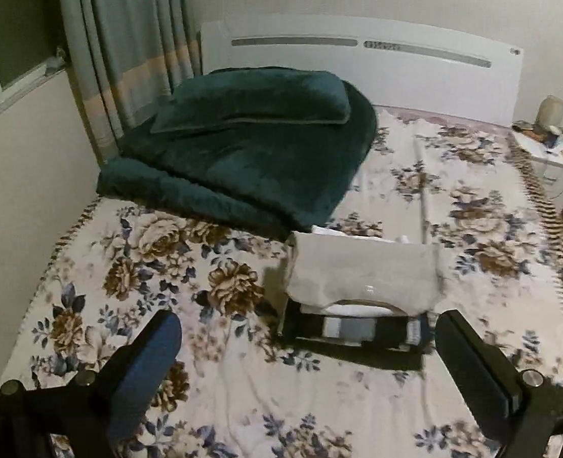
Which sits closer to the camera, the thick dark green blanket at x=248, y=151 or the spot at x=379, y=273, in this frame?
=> spot at x=379, y=273
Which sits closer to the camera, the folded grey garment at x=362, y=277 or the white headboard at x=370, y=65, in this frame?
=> folded grey garment
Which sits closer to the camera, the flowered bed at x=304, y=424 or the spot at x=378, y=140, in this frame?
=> flowered bed at x=304, y=424
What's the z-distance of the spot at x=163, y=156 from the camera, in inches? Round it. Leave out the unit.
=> 35
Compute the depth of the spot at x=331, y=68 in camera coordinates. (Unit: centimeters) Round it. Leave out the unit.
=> 139
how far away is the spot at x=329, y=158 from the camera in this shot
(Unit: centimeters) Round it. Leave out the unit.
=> 85
